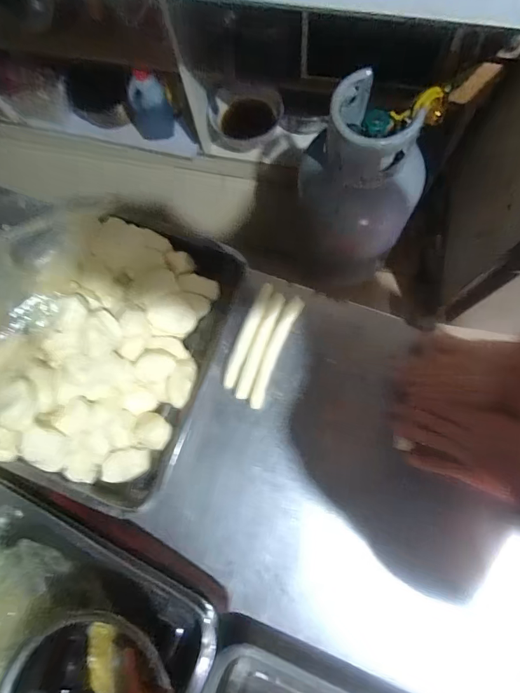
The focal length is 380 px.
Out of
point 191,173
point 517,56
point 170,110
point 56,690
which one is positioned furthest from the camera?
point 191,173

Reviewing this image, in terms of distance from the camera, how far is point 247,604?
0.479 metres

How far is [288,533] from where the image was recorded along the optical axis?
0.498 m

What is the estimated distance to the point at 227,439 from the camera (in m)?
0.518

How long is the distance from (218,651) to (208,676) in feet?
0.082

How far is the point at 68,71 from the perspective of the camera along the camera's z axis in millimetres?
1214

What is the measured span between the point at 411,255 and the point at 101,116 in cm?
119.5

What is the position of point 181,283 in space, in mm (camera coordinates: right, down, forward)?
(-110, -89, 534)

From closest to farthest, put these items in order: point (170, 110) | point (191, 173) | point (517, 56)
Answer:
point (517, 56)
point (170, 110)
point (191, 173)

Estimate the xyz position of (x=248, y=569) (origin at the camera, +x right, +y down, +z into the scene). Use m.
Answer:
(-0.014, 0.289, 0.491)

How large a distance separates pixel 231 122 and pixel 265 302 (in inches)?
41.99

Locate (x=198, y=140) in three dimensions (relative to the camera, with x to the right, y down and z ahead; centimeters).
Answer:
(-21.6, -71.8, 132.5)

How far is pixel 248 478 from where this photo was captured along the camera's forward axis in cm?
50.9

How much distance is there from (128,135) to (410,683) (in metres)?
1.642

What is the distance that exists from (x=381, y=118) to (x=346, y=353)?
0.569 metres

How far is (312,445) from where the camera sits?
511mm

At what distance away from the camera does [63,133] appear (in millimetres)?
1419

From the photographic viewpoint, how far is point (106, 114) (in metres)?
1.329

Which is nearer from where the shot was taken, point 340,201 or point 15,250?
point 15,250

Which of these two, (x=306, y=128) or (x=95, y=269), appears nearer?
(x=95, y=269)

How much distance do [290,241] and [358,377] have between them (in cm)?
105.3

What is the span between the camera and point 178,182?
1.544 m

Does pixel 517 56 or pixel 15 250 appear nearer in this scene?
pixel 15 250
